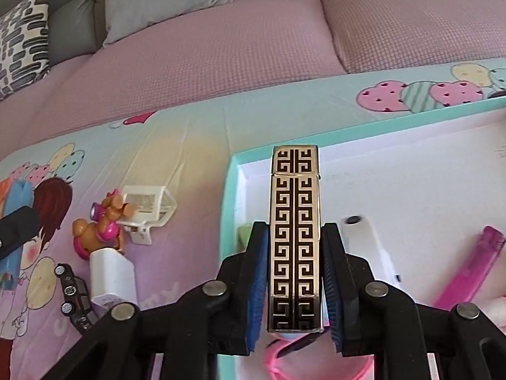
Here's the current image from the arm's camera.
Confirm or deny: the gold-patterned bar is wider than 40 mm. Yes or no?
no
